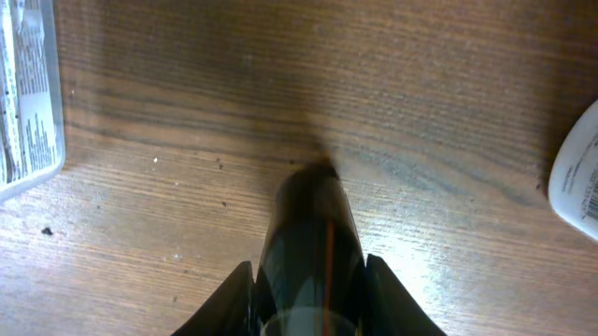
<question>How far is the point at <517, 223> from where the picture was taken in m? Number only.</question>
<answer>0.15</answer>
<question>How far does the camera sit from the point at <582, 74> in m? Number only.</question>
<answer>0.13</answer>
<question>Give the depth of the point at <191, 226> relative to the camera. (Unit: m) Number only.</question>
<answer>0.16</answer>
